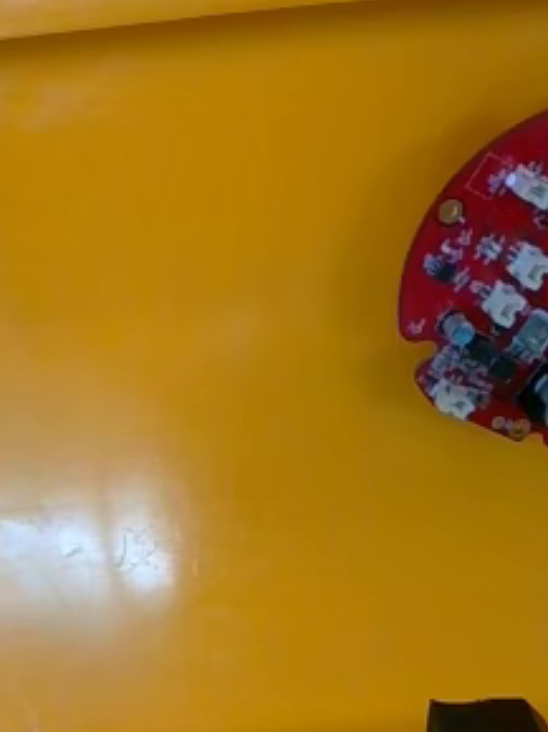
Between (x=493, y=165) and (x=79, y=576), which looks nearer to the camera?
(x=493, y=165)

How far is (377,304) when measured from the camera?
0.841 feet

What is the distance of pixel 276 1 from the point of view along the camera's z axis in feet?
0.522

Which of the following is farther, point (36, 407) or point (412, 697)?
point (412, 697)

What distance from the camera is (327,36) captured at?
224mm

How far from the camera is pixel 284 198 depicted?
0.241 m

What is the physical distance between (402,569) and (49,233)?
141mm

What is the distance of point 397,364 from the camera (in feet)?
0.870

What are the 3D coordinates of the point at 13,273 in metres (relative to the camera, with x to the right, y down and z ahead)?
(-0.066, -0.023, 0.246)

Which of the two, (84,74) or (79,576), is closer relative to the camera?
(84,74)

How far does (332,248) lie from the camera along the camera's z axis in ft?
0.815

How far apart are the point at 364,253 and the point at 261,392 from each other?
4.7cm

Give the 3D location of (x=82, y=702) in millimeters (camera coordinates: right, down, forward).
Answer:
(-60, 104, 315)

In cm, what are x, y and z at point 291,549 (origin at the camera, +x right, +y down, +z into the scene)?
(0.5, 5.2, 29.1)

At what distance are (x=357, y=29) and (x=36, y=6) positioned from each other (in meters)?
0.091

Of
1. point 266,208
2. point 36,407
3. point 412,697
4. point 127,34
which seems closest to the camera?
point 127,34

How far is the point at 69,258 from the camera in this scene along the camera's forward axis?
0.805 ft

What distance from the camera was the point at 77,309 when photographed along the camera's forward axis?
9.91 inches

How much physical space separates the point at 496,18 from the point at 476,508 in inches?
5.34

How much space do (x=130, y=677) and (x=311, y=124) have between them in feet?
0.587

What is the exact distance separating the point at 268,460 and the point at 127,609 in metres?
0.066

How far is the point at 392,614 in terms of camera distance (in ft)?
1.000

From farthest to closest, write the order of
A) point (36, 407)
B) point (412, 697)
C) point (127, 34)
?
1. point (412, 697)
2. point (36, 407)
3. point (127, 34)
